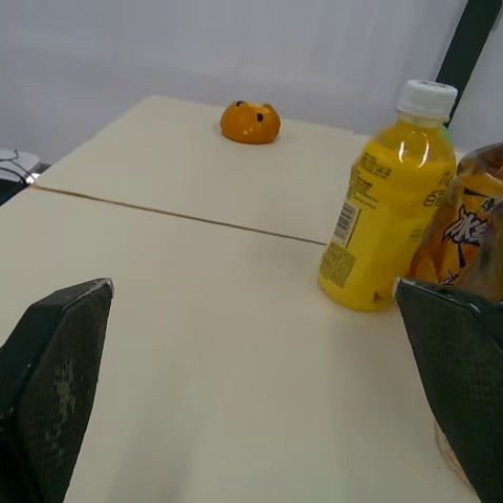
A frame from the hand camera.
Length of the white cap at (430, 100) (longest side)? -> 3.0 centimeters.
What's the white cap at (430, 100)'s width? -> 2.1 centimeters.
camera to the white cap at (430, 100) distance pls -> 23.3 centimeters.
